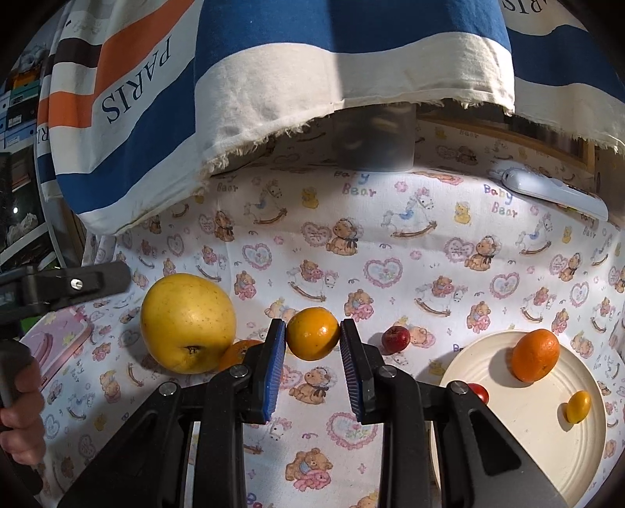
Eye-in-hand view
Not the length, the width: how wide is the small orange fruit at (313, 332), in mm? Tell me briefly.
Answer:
Something like 28 millimeters.
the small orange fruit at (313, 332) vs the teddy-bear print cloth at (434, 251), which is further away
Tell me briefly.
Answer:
the teddy-bear print cloth
